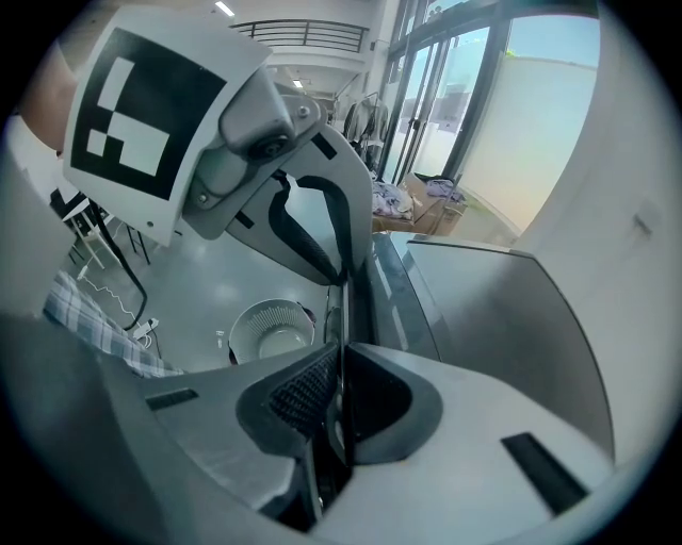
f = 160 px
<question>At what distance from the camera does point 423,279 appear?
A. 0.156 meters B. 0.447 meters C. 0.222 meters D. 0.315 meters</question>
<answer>A</answer>
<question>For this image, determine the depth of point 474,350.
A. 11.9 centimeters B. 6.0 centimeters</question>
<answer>A</answer>
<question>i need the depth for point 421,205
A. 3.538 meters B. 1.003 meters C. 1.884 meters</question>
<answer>B</answer>
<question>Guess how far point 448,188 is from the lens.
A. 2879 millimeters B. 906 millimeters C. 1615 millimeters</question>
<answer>B</answer>
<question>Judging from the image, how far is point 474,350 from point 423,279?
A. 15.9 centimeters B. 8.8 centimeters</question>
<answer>B</answer>
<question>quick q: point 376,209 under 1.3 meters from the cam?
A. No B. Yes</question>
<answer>B</answer>
